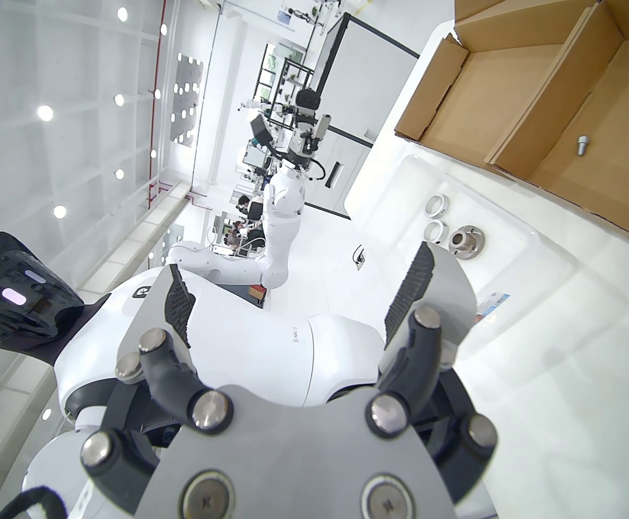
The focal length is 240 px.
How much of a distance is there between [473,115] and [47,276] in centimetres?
86.8

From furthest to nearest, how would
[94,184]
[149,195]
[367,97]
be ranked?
[149,195] > [94,184] > [367,97]

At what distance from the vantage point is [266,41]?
17.923 ft

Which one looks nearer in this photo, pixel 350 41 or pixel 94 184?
pixel 350 41

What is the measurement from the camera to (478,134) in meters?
0.40

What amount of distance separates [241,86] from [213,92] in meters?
0.76

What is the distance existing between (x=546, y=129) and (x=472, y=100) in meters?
0.21

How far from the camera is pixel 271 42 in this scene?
5.46 m

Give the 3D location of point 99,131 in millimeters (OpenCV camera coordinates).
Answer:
(-4113, -2444, 4720)

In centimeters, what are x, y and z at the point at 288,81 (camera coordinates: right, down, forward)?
(-26.8, -382.1, 525.0)

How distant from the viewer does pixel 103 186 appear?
17.172ft

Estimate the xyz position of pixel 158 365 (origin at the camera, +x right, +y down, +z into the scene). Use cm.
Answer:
(-4.1, 3.4, 6.8)

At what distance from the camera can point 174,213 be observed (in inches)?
265.35

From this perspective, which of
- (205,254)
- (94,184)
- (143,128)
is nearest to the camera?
(205,254)

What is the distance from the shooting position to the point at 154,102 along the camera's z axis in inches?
232.60

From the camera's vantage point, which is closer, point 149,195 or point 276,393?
point 276,393

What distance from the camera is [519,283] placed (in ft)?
0.94

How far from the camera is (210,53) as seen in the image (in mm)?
5593

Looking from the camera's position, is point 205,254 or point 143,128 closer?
point 205,254

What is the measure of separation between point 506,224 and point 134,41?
7.39 metres

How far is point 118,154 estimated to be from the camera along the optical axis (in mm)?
5388

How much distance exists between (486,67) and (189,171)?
7677mm

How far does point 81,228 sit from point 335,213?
6.12m
